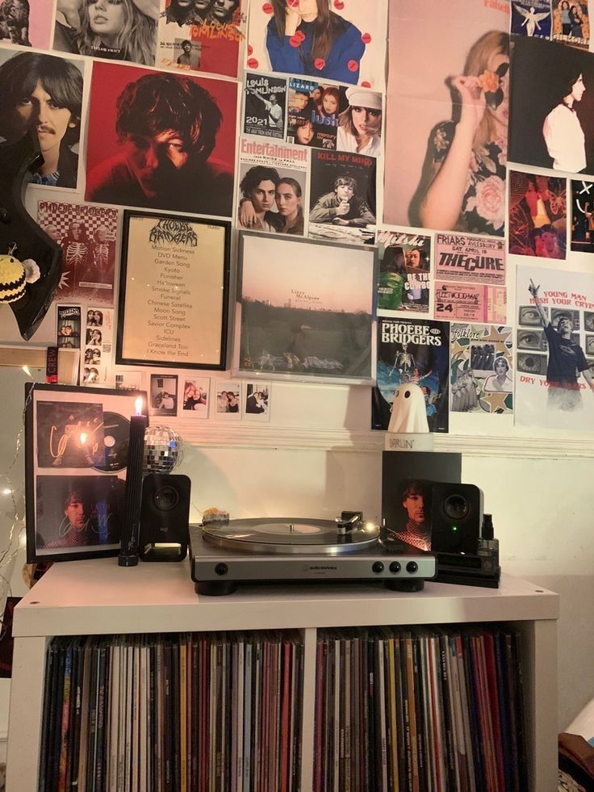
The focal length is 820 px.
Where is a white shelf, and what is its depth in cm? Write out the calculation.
Pixel: (265, 607)
Edge pixels: (14, 627), (555, 643)
Apparent span = √((555 - 14)² + (643 - 627)²) = 541 px
Real span ≈ 75.6 cm
Distance from the camera = focal length × real span / apparent span = 820 × 75.6 / 541 = 114.6 cm
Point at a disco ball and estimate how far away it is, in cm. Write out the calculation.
Pixel: (162, 450)
Edge pixels: (161, 472), (162, 426)
Apparent span = √((162 - 161)² + (472 - 426)²) = 46 px
Real span ≈ 7.7 cm
Distance from the camera = focal length × real span / apparent span = 820 × 7.7 / 46 = 137.3 cm
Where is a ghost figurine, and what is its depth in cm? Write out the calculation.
Pixel: (408, 411)
Edge pixels: (407, 433), (409, 383)
Apparent span = √((409 - 407)² + (433 - 383)²) = 50 px
Real span ≈ 9.1 cm
Distance from the camera = focal length × real span / apparent span = 820 × 9.1 / 50 = 149.2 cm
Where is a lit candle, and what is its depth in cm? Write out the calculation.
Pixel: (134, 488)
Edge pixels: (127, 566), (140, 396)
Apparent span = √((140 - 127)² + (566 - 396)²) = 170 px
Real span ≈ 26.6 cm
Distance from the camera = focal length × real span / apparent span = 820 × 26.6 / 170 = 128.3 cm
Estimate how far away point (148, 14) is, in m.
1.55
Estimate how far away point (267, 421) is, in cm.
153.3
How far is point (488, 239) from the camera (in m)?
1.67
